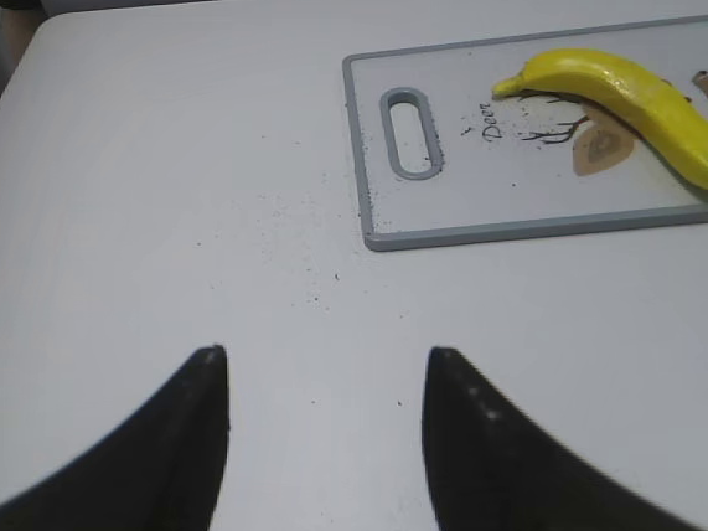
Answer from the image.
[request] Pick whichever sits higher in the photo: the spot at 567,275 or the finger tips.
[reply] In the photo, the spot at 567,275 appears higher than the finger tips.
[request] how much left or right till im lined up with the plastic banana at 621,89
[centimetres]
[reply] Centering the tool tip on the plastic banana at 621,89 calls for a sideways translation of 22.3 centimetres right.
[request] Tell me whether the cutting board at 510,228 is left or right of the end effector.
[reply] To reach the cutting board at 510,228, the hand has to go right.
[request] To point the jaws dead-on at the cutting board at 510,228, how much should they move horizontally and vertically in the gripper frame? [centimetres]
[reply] The in-plane displacement from the gripper axis to the cutting board at 510,228 amounts to 12.9 centimetres right and 7.2 centimetres down.
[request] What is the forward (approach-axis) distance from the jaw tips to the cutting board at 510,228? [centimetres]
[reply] The fingertips would come level with the cutting board at 510,228 after a forward move of 29.0 centimetres.
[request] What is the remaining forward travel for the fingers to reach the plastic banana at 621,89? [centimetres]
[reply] The approach-axis offset between the TCP and the plastic banana at 621,89 is 36.3 centimetres.
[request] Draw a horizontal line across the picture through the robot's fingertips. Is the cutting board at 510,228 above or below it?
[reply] The cutting board at 510,228 appears above the robot's fingertips in the picture.
